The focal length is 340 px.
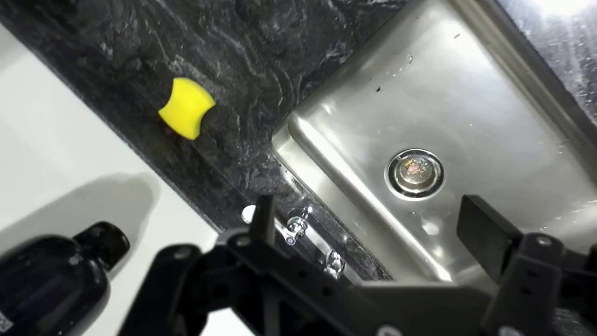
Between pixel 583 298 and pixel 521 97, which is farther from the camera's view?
pixel 521 97

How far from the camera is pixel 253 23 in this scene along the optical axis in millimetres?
526

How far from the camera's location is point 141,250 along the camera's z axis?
48.7 cm

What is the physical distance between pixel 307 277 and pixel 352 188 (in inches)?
25.43

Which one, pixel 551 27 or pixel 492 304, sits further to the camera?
pixel 551 27

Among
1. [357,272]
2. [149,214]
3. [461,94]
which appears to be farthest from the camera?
[357,272]

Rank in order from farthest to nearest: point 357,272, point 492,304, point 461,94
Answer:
point 357,272 → point 461,94 → point 492,304

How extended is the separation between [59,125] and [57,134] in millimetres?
20

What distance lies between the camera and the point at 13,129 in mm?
464

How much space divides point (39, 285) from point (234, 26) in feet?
1.386

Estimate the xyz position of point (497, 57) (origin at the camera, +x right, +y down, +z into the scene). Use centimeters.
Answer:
(30.9, -17.6, 53.8)

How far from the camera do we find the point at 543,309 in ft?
0.257

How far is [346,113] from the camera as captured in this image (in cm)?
68.2

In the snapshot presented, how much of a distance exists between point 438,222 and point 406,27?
40.6 centimetres

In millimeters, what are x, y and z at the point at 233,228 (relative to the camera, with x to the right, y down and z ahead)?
(-121, 107, 615)

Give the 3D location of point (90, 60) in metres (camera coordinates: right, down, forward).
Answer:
(-0.383, -0.197, 0.624)

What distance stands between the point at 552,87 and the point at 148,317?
0.558 meters

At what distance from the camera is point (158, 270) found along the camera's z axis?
0.327ft

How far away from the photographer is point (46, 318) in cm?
29.2

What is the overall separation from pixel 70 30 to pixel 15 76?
0.152 metres

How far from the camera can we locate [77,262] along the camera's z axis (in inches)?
12.74

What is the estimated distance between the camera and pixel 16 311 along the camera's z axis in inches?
11.16

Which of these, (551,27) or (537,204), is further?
(537,204)
